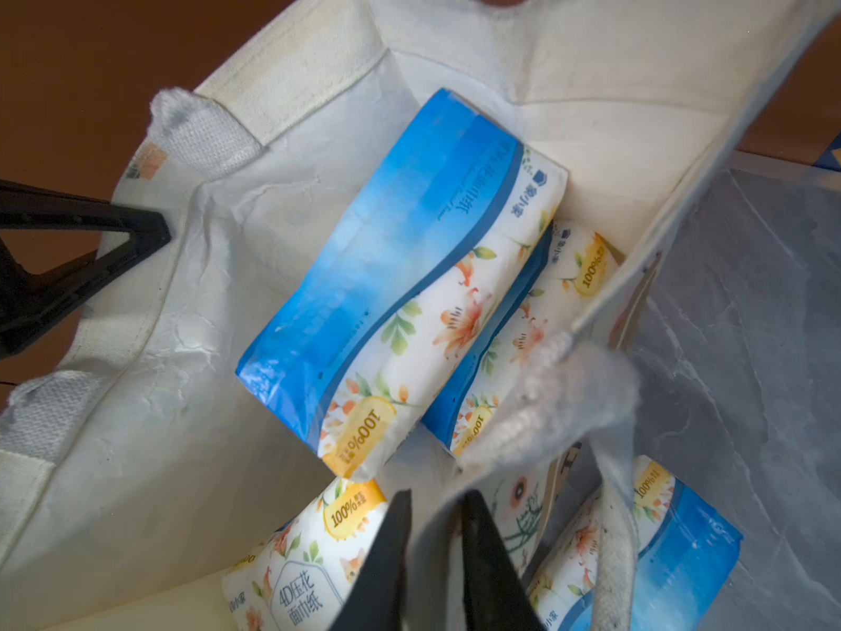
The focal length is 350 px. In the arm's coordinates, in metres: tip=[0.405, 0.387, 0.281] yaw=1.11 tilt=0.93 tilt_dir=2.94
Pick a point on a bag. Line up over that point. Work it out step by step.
Bag: at (137, 474)
Where the gripper would land: (532, 490)
Offset right in the picture ~ -0.179 m
Offset up in the picture ~ 0.008 m
Picture right, in the arm's axes = (cos(yaw), sin(yaw)) = (cos(1.11), sin(1.11)) = (0.445, 0.896)
Picture up, in the arm's axes = (-sin(yaw), cos(yaw)) = (-0.896, 0.445)
Move = offset right * picture right + offset up * picture up = -0.179 * (0.445, 0.896) + 0.008 * (-0.896, 0.445) = (-0.087, -0.157) m
Goal = tip + move = (0.405, 0.387) + (-0.087, -0.157) = (0.318, 0.230) m
Distance to move = sqrt((-0.087)**2 + (-0.157)**2) = 0.179 m
Already lined up (within 0.02 m)? 0.179 >= 0.02, so no
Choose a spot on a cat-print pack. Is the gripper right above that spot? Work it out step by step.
Cat-print pack: at (287, 586)
Where the gripper would land: (532, 490)
Offset right in the picture ~ -0.105 m
Offset up in the picture ~ -0.038 m
Picture right, in the arm's axes = (cos(yaw), sin(yaw)) = (cos(1.11), sin(1.11)) = (0.445, 0.896)
Picture up, in the arm's axes = (-sin(yaw), cos(yaw)) = (-0.896, 0.445)
Move = offset right * picture right + offset up * picture up = -0.105 * (0.445, 0.896) + (-0.038) * (-0.896, 0.445) = (-0.013, -0.111) m
Goal = tip + move = (0.405, 0.387) + (-0.013, -0.111) = (0.392, 0.276) m
Distance to move = sqrt((-0.013)**2 + (-0.111)**2) = 0.112 m
Lined up (within 0.02 m)? 0.112 >= 0.02, so no
